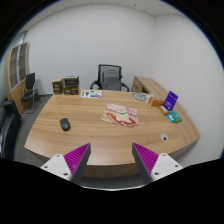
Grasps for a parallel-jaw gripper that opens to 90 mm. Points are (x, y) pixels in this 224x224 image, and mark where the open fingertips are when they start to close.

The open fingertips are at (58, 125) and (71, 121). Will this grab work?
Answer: Yes

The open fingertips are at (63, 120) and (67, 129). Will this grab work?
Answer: No

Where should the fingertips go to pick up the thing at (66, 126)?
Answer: [[59, 126], [71, 122]]

